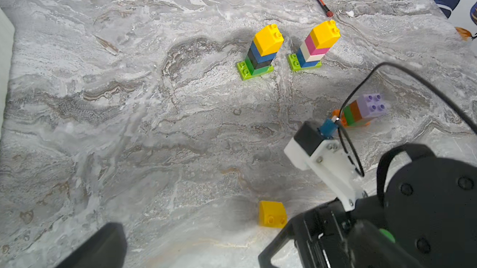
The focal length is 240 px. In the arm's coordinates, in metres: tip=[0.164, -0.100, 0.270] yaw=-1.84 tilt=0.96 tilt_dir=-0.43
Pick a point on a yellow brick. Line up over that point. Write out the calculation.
Yellow brick: pixel (270, 37)
Spot straight below the gripper: (197, 233)
Error right in the picture ≈ 0.086 m
Error up in the picture ≈ 0.250 m
Picture right, in the arm's axes = (cos(yaw), sin(yaw)) = (cos(-1.84), sin(-1.84)) = (-0.266, -0.964)
Picture up, in the arm's axes = (-sin(yaw), cos(yaw)) = (0.964, -0.266)
Move = error right × picture right + error up × picture up = 0.086 × (-0.266, -0.964) + 0.250 × (0.964, -0.266) = (0.218, -0.149) m
Goal = tip + move = (0.164, -0.100) + (0.218, -0.149) = (0.382, -0.249) m
Length of the move = √(0.218² + (-0.149)²) = 0.264 m
Lined up to begin with (within 0.02 m)? 0.264 ≥ 0.02, so no
